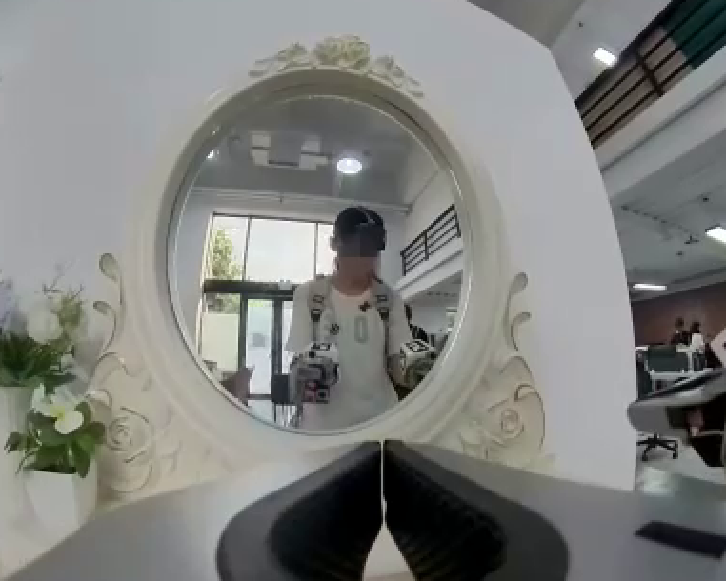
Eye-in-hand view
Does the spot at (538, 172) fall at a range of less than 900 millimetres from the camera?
yep
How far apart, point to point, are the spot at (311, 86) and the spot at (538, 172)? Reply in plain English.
The real-world distance between the spot at (311, 86) and the spot at (538, 172) is approximately 474 millimetres.
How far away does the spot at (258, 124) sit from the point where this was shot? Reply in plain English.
From the lens, the spot at (258, 124) is about 446 millimetres away.
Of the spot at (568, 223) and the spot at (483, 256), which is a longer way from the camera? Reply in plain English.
Comparing the spot at (568, 223) with the spot at (483, 256), the object at greater depth is the spot at (568, 223).
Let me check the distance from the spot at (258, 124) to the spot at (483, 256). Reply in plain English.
The real-world distance between the spot at (258, 124) and the spot at (483, 256) is approximately 433 millimetres.
